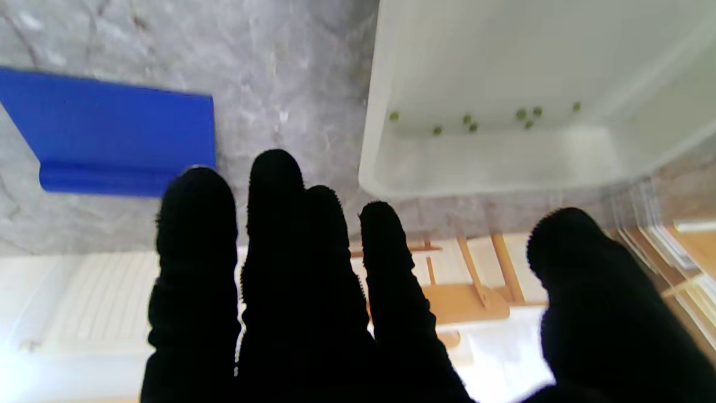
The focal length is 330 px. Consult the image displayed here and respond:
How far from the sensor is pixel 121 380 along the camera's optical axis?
1.102 ft

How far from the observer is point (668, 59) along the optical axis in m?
0.201

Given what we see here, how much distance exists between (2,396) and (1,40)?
1.135 feet

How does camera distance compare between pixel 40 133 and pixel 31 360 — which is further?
pixel 31 360

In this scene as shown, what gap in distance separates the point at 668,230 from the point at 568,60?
529 millimetres

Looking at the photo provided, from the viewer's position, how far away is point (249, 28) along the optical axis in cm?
16.1

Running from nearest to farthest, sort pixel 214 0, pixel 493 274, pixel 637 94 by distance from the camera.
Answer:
pixel 214 0
pixel 637 94
pixel 493 274

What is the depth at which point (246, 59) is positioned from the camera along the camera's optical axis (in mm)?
177

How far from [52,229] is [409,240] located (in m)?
0.413

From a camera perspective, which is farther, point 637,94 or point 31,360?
point 31,360

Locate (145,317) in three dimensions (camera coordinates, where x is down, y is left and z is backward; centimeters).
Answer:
(12.9, 23.7, -37.0)

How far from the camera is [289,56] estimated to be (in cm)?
17.7

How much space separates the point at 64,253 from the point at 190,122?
32.9 centimetres

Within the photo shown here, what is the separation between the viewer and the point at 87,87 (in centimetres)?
18.1

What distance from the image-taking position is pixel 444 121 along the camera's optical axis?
0.770ft

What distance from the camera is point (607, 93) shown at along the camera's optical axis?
0.225 meters

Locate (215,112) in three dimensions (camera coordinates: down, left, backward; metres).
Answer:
(-0.056, 0.090, -0.210)

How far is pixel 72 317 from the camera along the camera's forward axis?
35.6 centimetres

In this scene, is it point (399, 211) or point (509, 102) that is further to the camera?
point (399, 211)

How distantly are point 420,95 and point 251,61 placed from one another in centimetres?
10.3

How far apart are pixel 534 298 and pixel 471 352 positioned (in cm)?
12.1

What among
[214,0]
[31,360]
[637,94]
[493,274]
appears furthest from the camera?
[493,274]

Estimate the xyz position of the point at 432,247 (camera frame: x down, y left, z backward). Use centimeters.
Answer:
(6.6, -10.9, -48.0)
